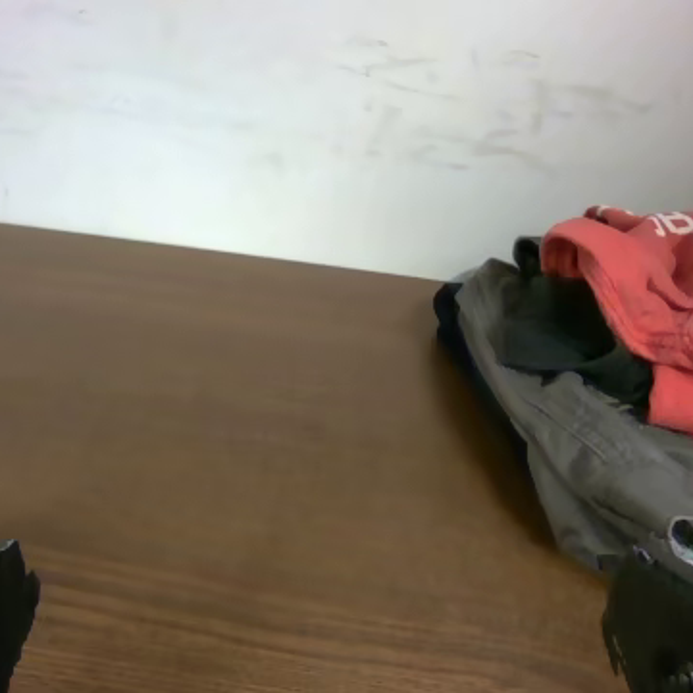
**Question:** do i go right to grab the black garment seen at (553, 339)? (yes/no)
**Answer:** Yes

**Question:** Camera-to-black garment seen at (553, 339) range? Round it. Reply in plain English.
**Answer:** Measured from the camera, the black garment seen at (553, 339) is 38cm away.

